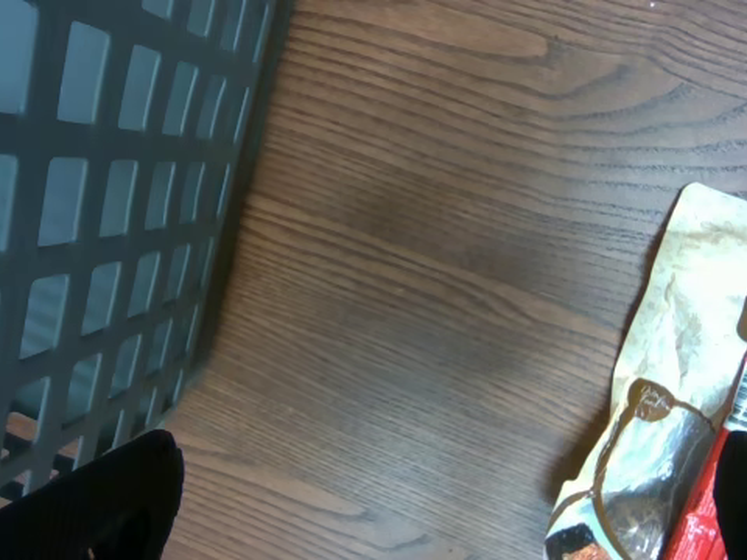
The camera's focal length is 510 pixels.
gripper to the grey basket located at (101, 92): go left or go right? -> Left.
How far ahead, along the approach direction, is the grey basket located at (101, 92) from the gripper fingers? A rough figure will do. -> Approx. 8 cm.
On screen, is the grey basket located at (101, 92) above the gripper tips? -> Yes.
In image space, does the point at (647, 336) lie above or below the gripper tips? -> Above.
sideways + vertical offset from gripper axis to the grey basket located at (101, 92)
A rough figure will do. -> Left: 9 cm, then up: 6 cm.
